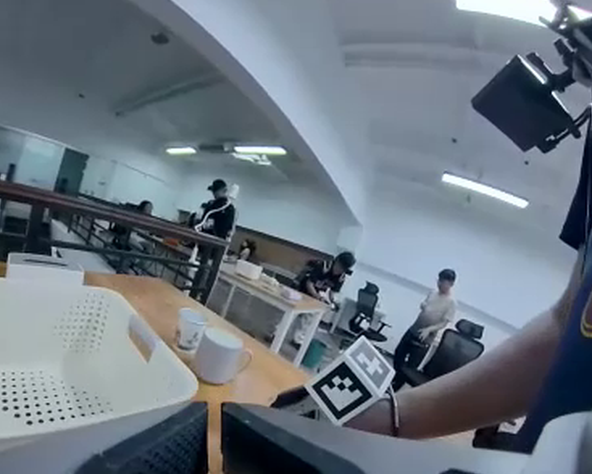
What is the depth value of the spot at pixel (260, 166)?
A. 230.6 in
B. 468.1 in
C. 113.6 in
A. 230.6 in
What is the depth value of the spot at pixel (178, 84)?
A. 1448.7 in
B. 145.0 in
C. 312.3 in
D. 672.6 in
B. 145.0 in
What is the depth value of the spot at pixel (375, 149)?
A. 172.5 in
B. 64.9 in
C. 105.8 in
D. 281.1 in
A. 172.5 in
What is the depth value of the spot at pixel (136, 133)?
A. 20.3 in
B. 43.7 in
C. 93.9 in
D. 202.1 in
D. 202.1 in
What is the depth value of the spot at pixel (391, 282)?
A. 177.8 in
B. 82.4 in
A. 177.8 in
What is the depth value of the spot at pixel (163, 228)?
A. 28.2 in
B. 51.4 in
B. 51.4 in
